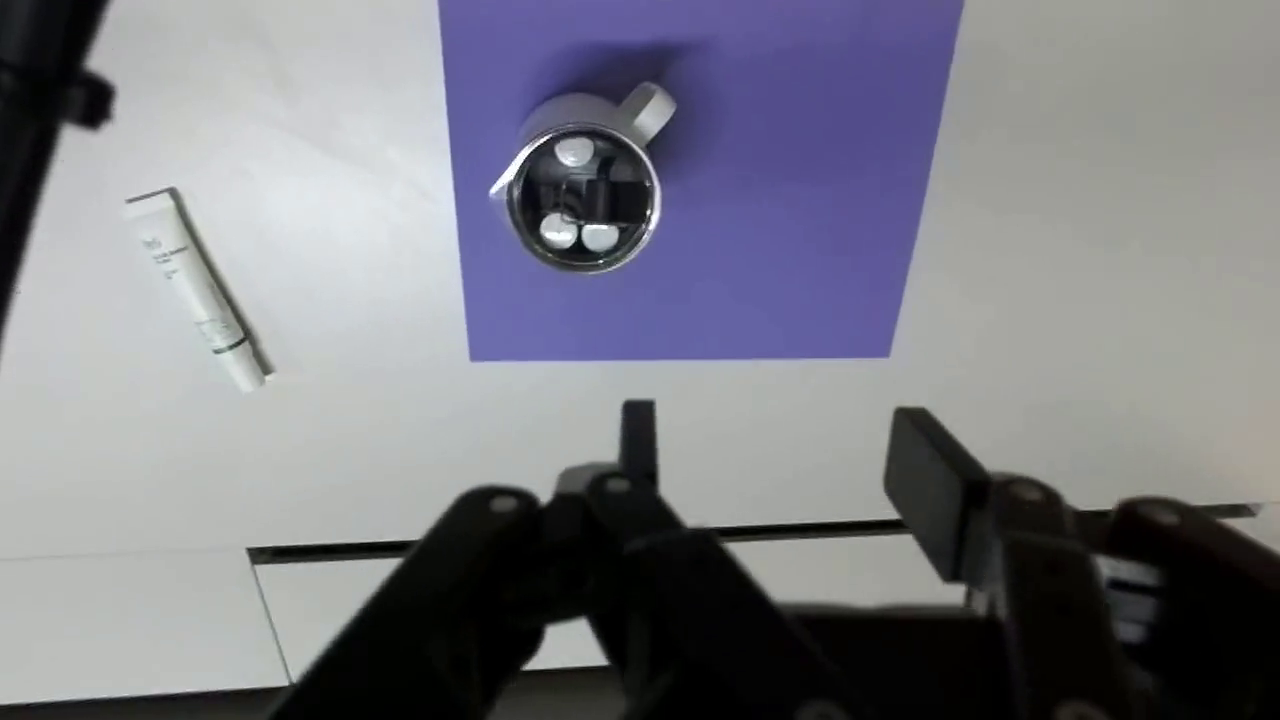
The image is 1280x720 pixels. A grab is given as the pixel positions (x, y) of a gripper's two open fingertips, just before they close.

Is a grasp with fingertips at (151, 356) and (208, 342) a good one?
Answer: No

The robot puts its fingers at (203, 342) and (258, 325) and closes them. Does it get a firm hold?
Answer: Yes

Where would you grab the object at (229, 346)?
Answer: [[151, 298], [262, 298]]

